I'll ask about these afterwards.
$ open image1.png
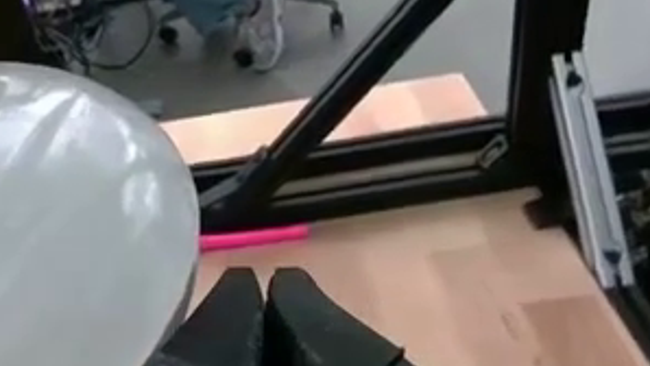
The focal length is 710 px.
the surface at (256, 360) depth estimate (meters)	0.077
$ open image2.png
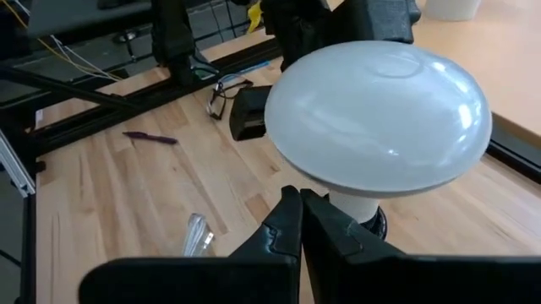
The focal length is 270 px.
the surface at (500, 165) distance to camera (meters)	0.463
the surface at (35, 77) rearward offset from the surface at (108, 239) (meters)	0.068
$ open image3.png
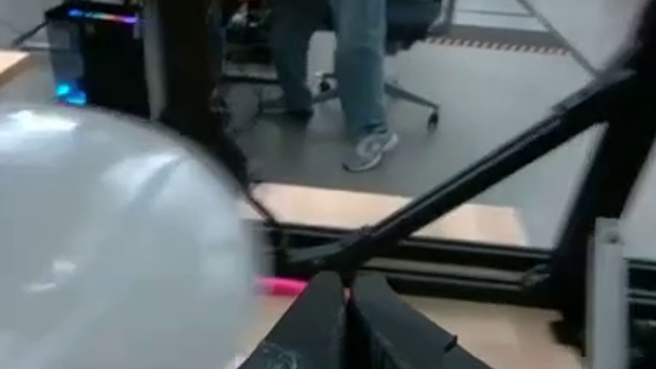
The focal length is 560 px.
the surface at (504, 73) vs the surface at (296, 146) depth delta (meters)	0.954
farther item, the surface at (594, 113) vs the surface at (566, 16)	surface at (566, 16)
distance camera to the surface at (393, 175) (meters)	2.358
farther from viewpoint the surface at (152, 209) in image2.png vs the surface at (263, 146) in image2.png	surface at (263, 146) in image2.png
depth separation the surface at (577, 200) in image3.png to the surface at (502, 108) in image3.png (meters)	2.529
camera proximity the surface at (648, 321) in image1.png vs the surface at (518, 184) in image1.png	surface at (648, 321) in image1.png
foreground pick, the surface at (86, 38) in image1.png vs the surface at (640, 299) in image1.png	surface at (640, 299) in image1.png
